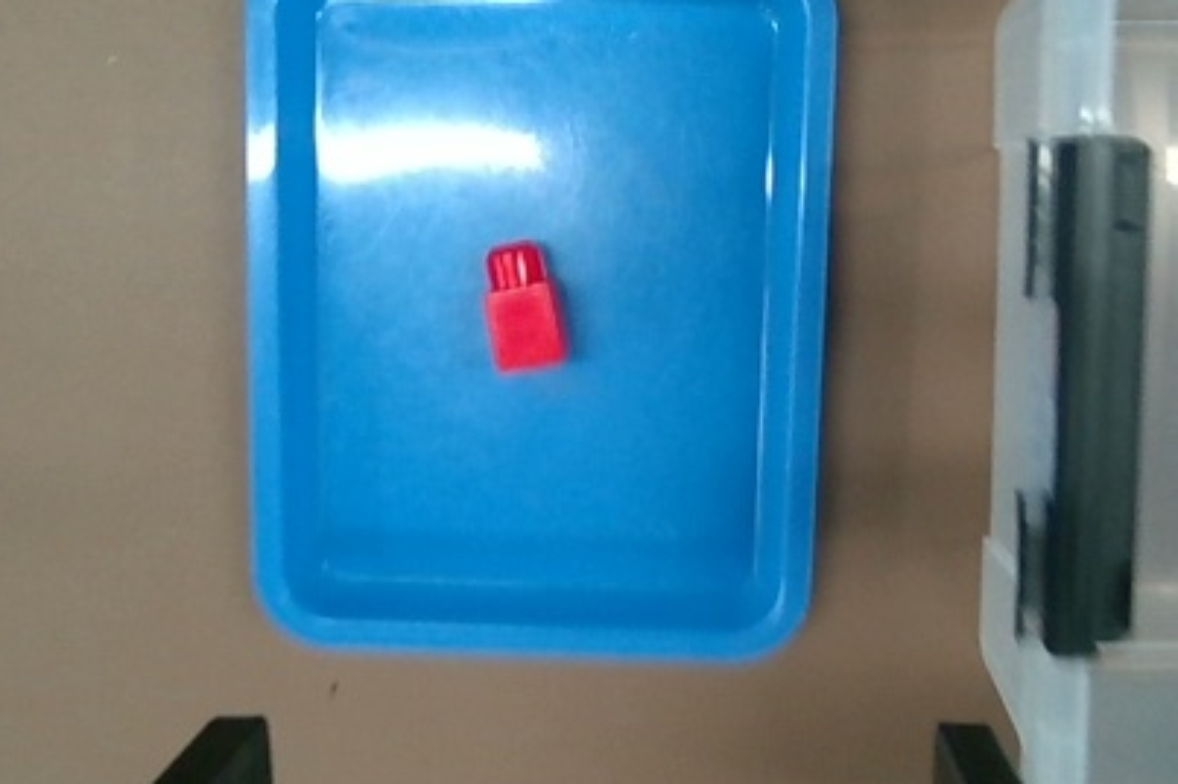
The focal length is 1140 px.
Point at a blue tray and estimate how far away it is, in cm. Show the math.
Location: (609, 100)
Opposite edges: (250, 286), (823, 302)
Size in pixels = √((823 - 250)² + (302 - 286)²) = 573 px
Real size ≈ 26.5 cm
Depth = focal length × real size / size in pixels = 1140 × 26.5 / 573 = 52.7 cm
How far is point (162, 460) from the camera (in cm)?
55.6
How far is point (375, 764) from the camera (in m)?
0.58
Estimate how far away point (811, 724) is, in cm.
57.8
